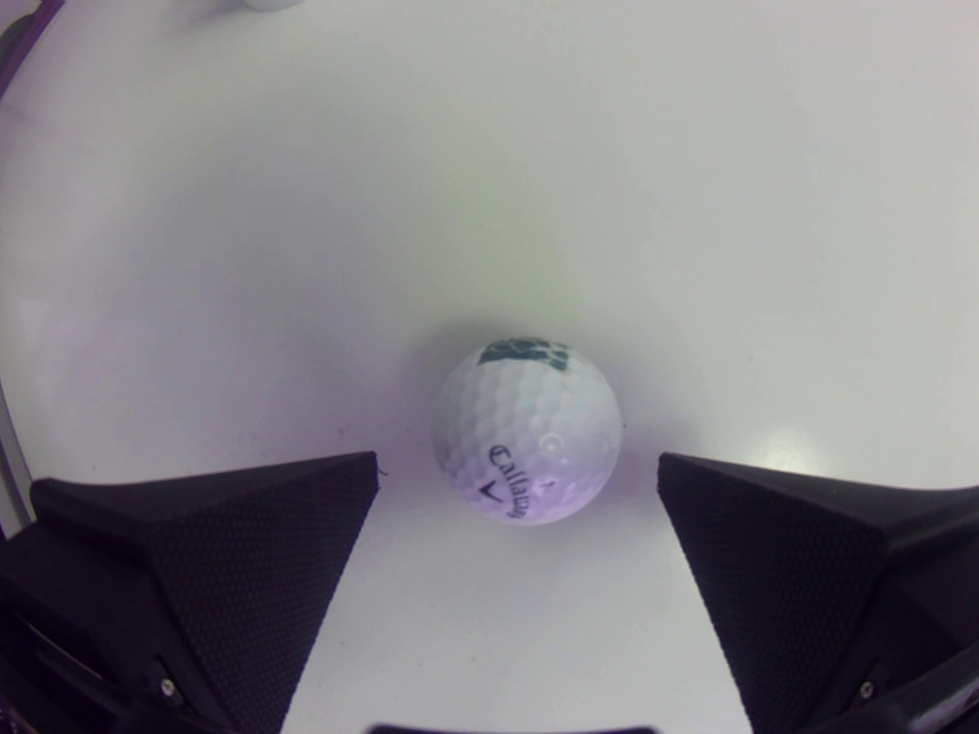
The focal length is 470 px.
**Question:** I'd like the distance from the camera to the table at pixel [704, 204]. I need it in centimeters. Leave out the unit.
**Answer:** 13.1

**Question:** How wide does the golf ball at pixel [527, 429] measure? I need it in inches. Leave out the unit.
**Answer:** 1.6

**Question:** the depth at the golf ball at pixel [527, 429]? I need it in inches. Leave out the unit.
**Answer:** 3.5

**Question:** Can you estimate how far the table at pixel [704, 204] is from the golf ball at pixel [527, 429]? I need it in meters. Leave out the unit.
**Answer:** 0.090

